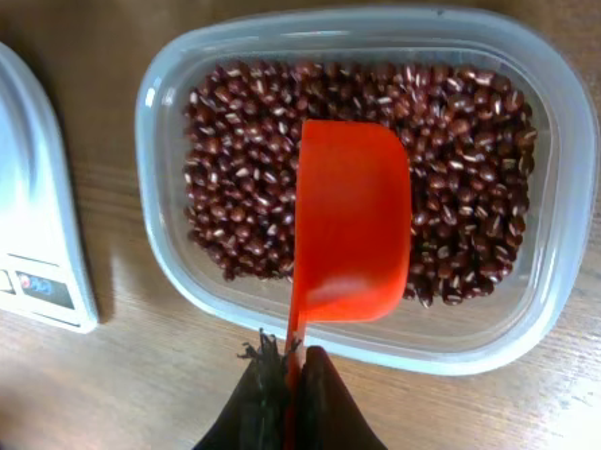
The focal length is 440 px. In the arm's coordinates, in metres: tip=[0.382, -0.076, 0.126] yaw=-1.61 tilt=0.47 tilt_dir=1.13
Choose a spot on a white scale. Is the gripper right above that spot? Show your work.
White scale: at (15, 247)
Spot straight below the gripper: (416, 215)
Error right in the picture ≈ -0.297 m
Error up in the picture ≈ -0.059 m
Picture right, in the arm's axes = (cos(yaw), sin(yaw)) = (cos(-1.61), sin(-1.61)) = (-0.039, -0.999)
Picture up, in the arm's axes = (-sin(yaw), cos(yaw)) = (0.999, -0.039)
Move = error right · picture right + error up · picture up = -0.297 · (-0.039, -0.999) + (-0.059) · (0.999, -0.039) = (-0.047, 0.299) m
New position = tip + move = (0.382, -0.076) + (-0.047, 0.299) = (0.335, 0.223) m
Length of the move = √((-0.047)² + 0.299²) = 0.303 m
Lined up (within 0.02 m)? 0.303 ≥ 0.02, so no
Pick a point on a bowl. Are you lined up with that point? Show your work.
Bowl: at (461, 340)
Spot straight below the gripper: (416, 215)
Error right in the picture ≈ 0.030 m
Error up in the picture ≈ -0.024 m
Picture right, in the arm's axes = (cos(yaw), sin(yaw)) = (cos(-1.61), sin(-1.61)) = (-0.039, -0.999)
Picture up, in the arm's axes = (-sin(yaw), cos(yaw)) = (0.999, -0.039)
Move = error right · picture right + error up · picture up = 0.030 · (-0.039, -0.999) + (-0.024) · (0.999, -0.039) = (-0.025, -0.029) m
New position = tip + move = (0.382, -0.076) + (-0.025, -0.029) = (0.357, -0.105) m
Length of the move = √((-0.025)² + (-0.029)²) = 0.038 m
Lined up (within 0.02 m)? 0.038 ≥ 0.02, so no
